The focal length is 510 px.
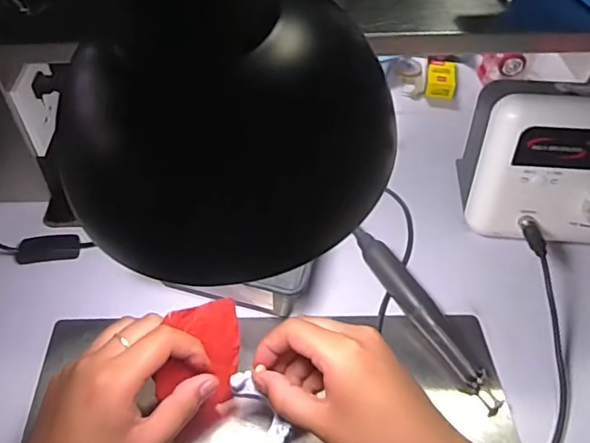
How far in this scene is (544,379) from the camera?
469mm

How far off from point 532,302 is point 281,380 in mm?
257

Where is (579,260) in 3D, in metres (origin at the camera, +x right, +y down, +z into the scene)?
(0.284, 0.035, 0.554)

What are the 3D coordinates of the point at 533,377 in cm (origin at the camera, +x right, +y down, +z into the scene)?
(20.1, 13.0, 47.7)

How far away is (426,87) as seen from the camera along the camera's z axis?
709mm

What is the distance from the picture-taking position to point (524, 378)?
0.481 meters

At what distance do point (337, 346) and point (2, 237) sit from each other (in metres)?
0.447

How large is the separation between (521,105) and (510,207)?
0.105 m

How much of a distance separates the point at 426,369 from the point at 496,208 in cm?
17.2

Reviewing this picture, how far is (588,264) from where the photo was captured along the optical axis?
0.551m

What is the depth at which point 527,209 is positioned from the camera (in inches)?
20.67

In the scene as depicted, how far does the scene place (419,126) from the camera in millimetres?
683

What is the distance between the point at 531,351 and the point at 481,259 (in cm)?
10.3

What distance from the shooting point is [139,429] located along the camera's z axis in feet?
1.113

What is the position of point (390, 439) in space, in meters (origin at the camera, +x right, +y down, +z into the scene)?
(0.057, 0.133, 0.341)

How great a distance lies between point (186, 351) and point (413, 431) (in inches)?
6.14

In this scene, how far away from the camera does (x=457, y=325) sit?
505mm

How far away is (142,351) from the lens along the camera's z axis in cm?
34.3
